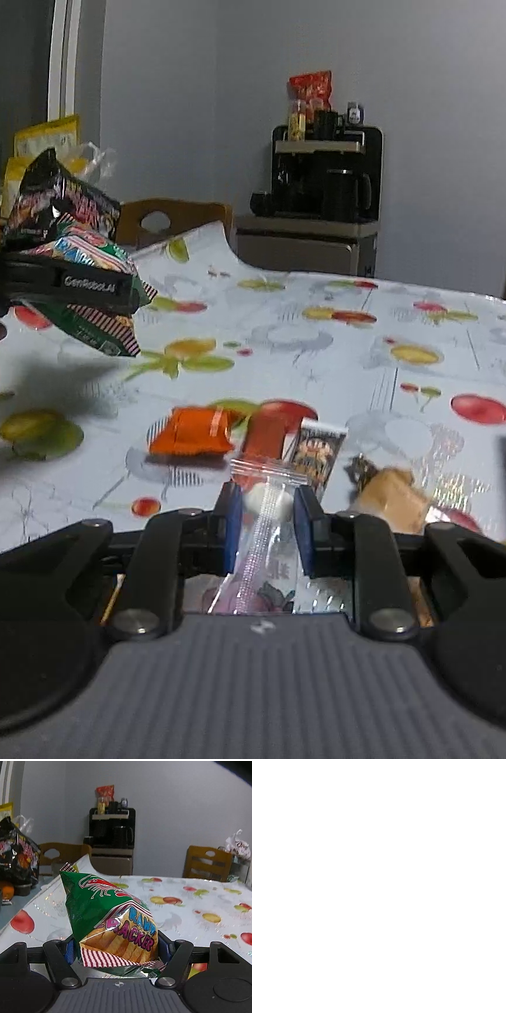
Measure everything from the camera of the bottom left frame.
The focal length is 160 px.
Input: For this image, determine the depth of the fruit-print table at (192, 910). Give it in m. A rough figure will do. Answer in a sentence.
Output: The fruit-print table at (192, 910) has a depth from the camera of 0.44 metres.
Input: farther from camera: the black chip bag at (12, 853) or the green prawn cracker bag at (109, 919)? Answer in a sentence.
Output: Between the black chip bag at (12, 853) and the green prawn cracker bag at (109, 919), the greater distance from the camera belongs to the black chip bag.
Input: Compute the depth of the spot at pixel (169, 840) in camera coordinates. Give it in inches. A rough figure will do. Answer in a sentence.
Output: The spot at pixel (169, 840) has a depth from the camera of 58 inches.
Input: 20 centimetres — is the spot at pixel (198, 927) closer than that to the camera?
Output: nope
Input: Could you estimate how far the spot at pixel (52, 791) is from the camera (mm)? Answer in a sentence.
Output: The spot at pixel (52, 791) lies at roughly 1193 millimetres from the camera.
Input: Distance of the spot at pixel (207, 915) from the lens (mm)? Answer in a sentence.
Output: The depth of the spot at pixel (207, 915) is 413 millimetres.
